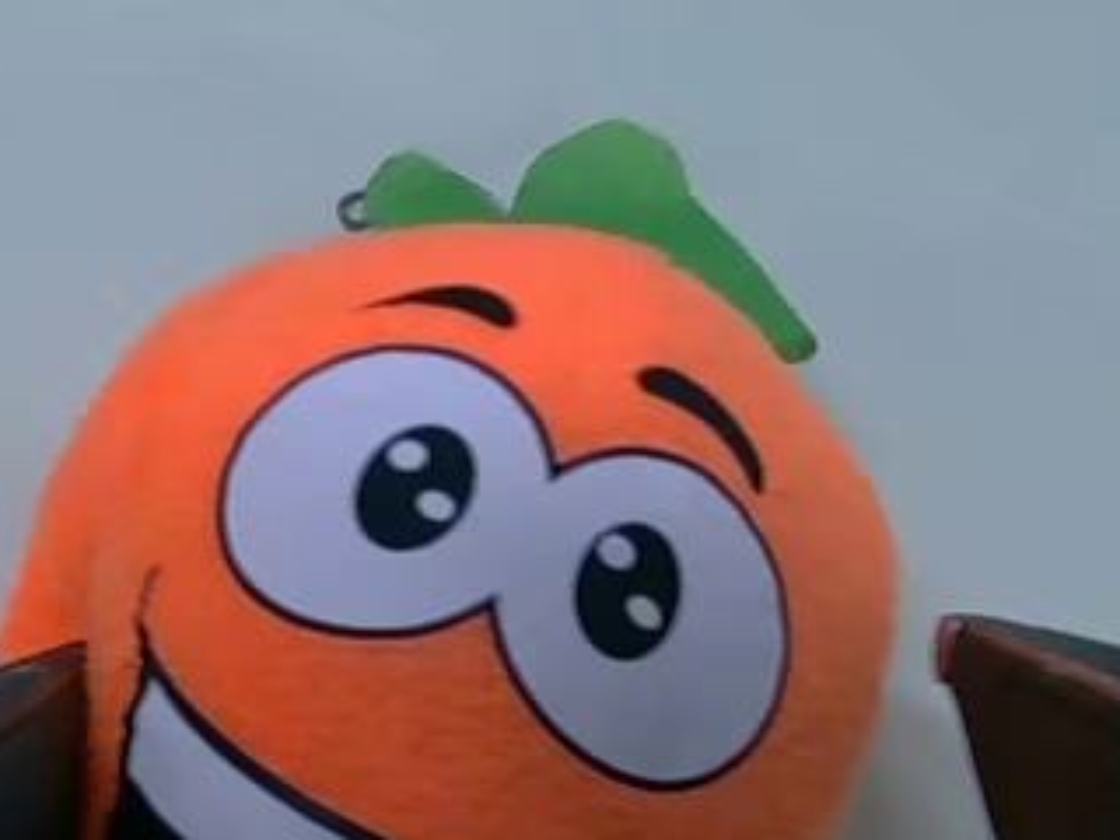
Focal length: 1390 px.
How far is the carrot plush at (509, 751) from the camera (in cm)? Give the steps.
Real size ≈ 5.1 cm
Edge pixels: (87, 745), (857, 756)
Size in pixels = √((857 − 87)² + (756 − 745)²) = 770 px
Depth = focal length × real size / size in pixels = 1390 × 5.1 / 770 = 9.2 cm
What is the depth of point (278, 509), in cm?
8.6
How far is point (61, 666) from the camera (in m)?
0.090
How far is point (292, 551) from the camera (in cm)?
8.5
